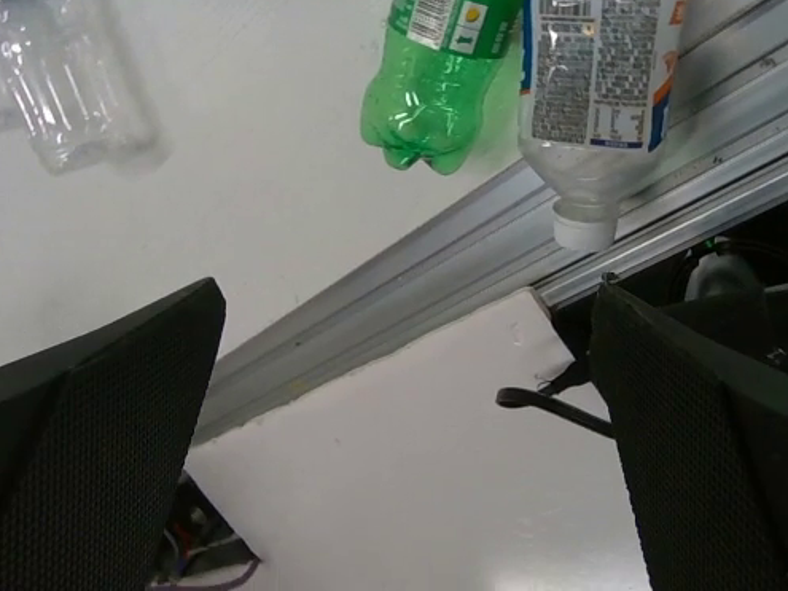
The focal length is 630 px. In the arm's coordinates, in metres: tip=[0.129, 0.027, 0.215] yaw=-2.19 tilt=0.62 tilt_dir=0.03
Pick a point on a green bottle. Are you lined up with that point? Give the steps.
Green bottle: pixel (454, 13)
Where the gripper would land if it went straight down: (549, 137)
Gap right in the picture: about -0.046 m
Gap up in the picture: about 0.049 m
Picture right, in the arm's axes = (cos(yaw), sin(yaw)) = (cos(-2.19), sin(-2.19)) = (-0.580, -0.814)
Picture up, in the arm's axes = (-sin(yaw), cos(yaw)) = (0.814, -0.580)
Move = gap right * picture right + gap up * picture up = -0.046 * (-0.580, -0.814) + 0.049 * (0.814, -0.580) = (0.067, 0.009) m
Goal = tip + move = (0.129, 0.027) + (0.067, 0.009) = (0.196, 0.036) m
Distance to move = sqrt(0.067^2 + 0.009^2) = 0.068 m
Lined up (within 0.02 m)? 0.068 >= 0.02, so no
